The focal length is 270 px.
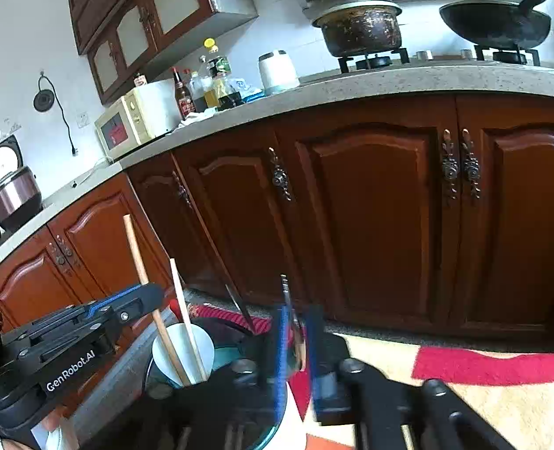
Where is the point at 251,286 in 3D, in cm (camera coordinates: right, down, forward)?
(-10.0, 23.6, 102.3)

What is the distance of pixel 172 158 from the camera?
83.9 cm

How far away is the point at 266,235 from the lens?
0.82m

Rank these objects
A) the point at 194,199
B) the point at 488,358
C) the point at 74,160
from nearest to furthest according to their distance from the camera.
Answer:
the point at 488,358, the point at 194,199, the point at 74,160

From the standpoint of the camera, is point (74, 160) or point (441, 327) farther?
point (74, 160)

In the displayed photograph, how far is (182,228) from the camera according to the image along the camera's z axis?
103.7 cm

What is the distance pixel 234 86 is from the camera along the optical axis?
97.3 centimetres

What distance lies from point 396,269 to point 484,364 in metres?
0.49

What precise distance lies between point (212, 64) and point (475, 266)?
3.217ft

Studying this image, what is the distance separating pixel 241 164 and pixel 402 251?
0.47 metres

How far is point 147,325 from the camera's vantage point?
1145 mm

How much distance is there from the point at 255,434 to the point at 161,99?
138.3 cm

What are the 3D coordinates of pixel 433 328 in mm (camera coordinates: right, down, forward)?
(472, 308, 676)

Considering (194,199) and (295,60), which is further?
(295,60)

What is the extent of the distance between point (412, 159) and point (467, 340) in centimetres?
59.2

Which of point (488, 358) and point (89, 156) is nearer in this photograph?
point (488, 358)

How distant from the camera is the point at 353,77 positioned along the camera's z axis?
1.433 feet

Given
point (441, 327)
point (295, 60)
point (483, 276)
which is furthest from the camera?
point (295, 60)

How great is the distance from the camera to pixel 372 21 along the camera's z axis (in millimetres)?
495

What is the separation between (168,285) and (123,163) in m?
0.62

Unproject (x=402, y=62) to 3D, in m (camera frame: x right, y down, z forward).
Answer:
(0.339, -0.464, 0.601)

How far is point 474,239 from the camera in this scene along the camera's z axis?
485 mm

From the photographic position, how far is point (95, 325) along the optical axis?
0.372 feet
